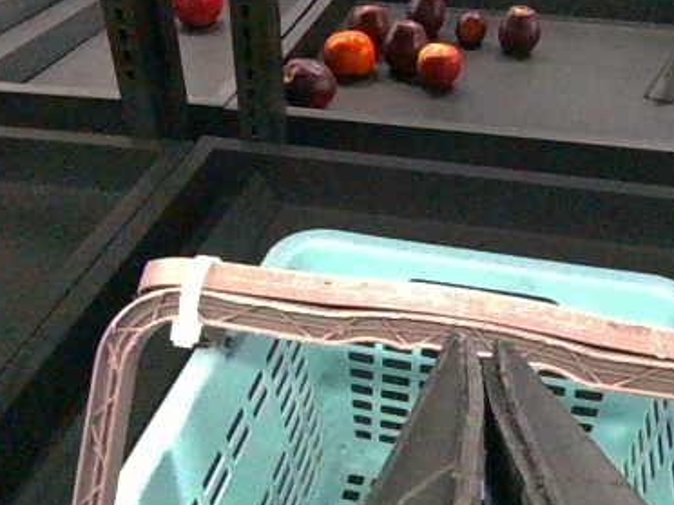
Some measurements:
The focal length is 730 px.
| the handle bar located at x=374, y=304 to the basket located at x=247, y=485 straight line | 21.2 cm |
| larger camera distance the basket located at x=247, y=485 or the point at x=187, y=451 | The basket located at x=247, y=485 |
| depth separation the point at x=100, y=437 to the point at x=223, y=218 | 55.5 cm |
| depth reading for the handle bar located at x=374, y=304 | 28.0 cm |
